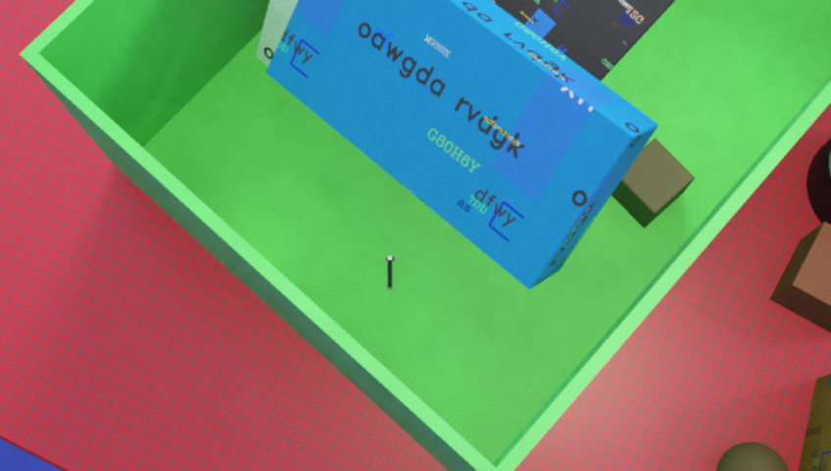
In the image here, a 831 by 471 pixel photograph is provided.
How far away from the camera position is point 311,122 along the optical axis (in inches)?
27.53

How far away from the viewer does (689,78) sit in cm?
70.6

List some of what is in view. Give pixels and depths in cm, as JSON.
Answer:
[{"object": "block", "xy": [652, 183], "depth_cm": 65.4}]

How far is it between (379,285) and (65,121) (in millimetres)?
225

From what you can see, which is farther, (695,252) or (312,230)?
(312,230)

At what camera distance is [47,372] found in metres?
0.664

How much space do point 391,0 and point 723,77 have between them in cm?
26.9

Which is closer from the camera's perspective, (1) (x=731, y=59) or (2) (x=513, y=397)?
(2) (x=513, y=397)

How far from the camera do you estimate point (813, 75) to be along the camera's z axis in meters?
0.706

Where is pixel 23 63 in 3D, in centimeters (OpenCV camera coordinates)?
(-25.0, -10.9, 71.3)

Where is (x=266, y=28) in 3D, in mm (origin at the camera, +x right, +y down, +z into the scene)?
(-88, -121, 658)

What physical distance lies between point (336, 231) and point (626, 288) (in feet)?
0.585

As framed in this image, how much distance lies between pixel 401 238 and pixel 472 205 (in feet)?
0.492

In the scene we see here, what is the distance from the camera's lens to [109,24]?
0.564 metres

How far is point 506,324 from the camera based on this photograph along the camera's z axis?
2.189 feet

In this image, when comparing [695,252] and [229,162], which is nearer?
[695,252]

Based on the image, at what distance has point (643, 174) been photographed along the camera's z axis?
0.655 m

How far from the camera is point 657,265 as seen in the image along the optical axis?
2.217 ft
